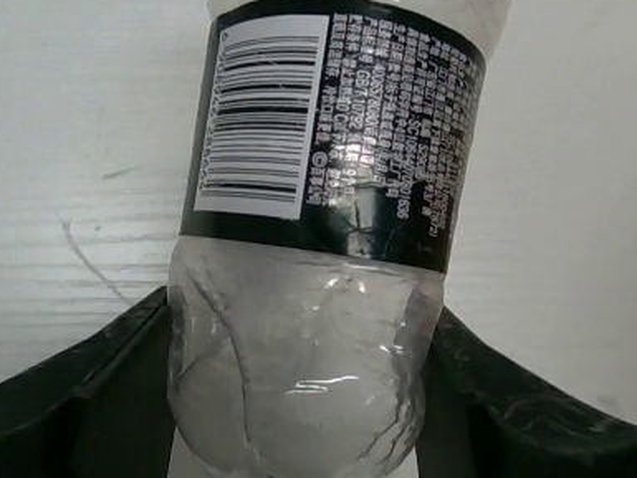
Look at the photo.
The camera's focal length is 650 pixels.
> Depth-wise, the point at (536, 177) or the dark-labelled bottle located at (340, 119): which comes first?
dark-labelled bottle located at (340, 119)
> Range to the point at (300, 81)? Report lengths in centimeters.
10.8
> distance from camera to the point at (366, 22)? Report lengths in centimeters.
10.7
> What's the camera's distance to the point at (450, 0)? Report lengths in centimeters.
11.3
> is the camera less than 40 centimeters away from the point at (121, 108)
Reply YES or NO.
YES.
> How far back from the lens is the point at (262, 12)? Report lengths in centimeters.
11.2
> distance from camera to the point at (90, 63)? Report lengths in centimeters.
21.9
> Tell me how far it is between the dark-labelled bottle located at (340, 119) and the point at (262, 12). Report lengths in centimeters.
2.4
